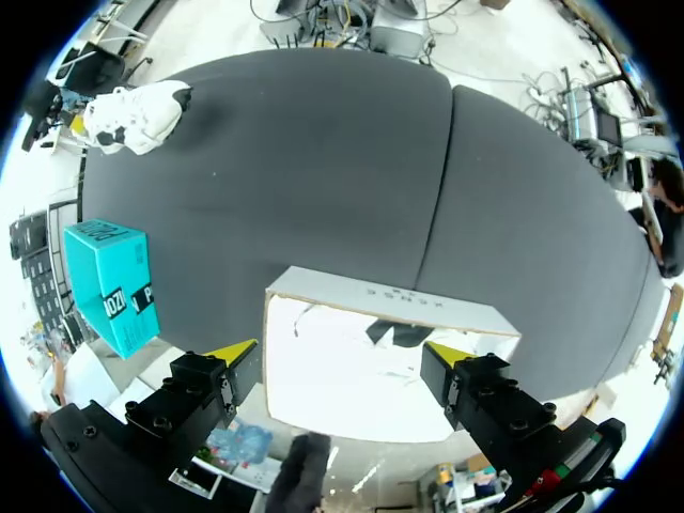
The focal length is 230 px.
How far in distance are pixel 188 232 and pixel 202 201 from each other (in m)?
0.07

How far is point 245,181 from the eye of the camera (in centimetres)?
33.5

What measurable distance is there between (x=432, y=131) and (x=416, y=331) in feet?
0.98

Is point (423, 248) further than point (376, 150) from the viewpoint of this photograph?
Yes

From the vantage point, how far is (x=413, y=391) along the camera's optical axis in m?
0.30

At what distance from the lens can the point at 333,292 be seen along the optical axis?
297 millimetres

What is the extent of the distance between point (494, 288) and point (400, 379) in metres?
0.23

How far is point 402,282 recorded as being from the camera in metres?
0.35

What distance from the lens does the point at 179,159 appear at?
13.09 inches

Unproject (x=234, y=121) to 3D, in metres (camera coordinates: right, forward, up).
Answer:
(-0.190, 0.307, 0.248)

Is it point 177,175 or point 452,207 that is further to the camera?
point 177,175

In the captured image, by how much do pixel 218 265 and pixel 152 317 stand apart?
31.0cm

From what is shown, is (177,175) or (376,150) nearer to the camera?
(376,150)

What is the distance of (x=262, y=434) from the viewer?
1624mm

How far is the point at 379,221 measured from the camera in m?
0.33

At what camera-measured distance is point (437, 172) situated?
30.3 cm

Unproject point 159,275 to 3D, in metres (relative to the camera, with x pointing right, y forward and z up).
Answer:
(-0.435, 0.408, -0.031)

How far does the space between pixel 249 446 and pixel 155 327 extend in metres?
1.93

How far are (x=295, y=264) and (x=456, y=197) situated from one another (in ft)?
0.92

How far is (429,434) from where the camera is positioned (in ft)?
1.08

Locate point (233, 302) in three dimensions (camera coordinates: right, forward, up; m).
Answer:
(-0.211, 0.398, -0.079)
